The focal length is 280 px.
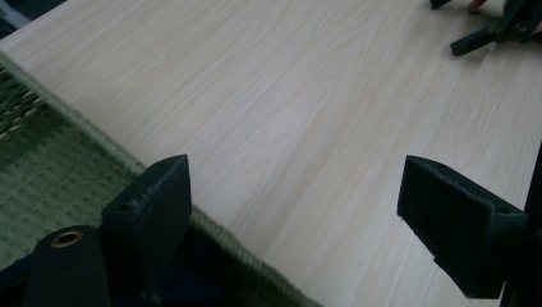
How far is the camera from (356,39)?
369 millimetres

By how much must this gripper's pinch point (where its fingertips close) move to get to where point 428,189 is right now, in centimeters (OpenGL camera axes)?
(3.8, -0.3, 3.1)

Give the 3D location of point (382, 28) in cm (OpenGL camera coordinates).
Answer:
(15.4, 17.3, -38.2)

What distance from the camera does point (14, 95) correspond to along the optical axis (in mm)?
263

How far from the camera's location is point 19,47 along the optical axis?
13.39 inches

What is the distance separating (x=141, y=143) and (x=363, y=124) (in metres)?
0.240

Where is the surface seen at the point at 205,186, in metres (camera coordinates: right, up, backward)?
(-0.064, -0.031, -0.270)

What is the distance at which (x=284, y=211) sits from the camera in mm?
263

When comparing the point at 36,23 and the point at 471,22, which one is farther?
the point at 471,22

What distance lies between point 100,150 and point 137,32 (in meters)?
0.174

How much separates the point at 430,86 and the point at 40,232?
17.17 inches

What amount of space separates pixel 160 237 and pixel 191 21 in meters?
0.367

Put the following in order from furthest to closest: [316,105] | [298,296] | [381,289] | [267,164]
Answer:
[316,105] > [267,164] > [381,289] > [298,296]

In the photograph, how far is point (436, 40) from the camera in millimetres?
376

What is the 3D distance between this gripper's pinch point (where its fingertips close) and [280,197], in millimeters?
159

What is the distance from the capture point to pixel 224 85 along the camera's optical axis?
1.064 feet

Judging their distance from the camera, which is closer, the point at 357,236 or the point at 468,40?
the point at 357,236

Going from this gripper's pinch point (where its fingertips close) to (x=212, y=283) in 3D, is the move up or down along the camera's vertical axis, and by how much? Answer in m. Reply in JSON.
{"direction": "down", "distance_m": 0.095}

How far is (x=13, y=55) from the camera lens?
334 mm

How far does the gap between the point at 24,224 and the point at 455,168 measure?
1.368 ft

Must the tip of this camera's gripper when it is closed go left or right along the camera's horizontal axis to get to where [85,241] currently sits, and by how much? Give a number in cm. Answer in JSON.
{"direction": "left", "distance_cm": 5.1}

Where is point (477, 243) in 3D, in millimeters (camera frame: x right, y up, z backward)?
(50, -22, -67)

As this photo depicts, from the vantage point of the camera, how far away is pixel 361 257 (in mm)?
248

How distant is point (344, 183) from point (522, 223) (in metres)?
0.217

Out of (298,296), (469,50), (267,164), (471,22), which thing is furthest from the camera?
(471,22)

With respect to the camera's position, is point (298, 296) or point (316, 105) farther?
point (316, 105)

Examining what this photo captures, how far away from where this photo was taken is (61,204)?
252 millimetres
